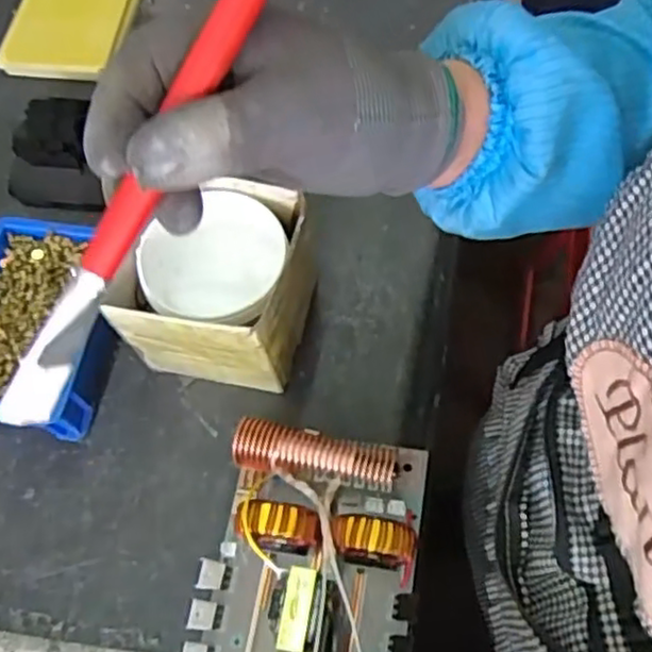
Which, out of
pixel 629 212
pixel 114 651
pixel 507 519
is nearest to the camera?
pixel 629 212

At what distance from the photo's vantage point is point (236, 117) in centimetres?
24.4

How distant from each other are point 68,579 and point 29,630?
0.121ft

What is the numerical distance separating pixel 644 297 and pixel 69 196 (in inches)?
19.56

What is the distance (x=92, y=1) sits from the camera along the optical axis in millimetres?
737

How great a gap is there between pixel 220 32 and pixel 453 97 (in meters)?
0.096

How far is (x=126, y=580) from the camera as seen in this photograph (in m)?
0.483

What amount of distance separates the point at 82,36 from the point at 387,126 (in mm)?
561

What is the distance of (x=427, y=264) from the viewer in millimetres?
551

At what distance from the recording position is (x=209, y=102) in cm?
24.7

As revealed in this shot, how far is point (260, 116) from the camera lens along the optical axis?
0.801ft

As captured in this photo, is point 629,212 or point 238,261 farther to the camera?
point 238,261

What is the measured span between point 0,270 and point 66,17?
1.067 ft

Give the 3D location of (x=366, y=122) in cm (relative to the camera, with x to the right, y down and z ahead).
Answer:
(1.5, -7.5, 26.3)

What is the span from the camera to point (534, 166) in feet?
0.981

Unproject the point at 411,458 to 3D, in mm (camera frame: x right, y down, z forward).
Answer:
(58, 88, 488)

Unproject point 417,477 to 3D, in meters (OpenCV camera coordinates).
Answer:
(0.062, 0.099, 0.481)

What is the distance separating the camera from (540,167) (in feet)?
0.981

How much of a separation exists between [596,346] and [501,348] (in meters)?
0.821

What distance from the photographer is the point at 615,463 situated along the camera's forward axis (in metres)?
0.279

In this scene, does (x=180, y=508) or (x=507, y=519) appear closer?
(x=507, y=519)

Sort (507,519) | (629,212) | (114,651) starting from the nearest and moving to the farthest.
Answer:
(629,212), (507,519), (114,651)
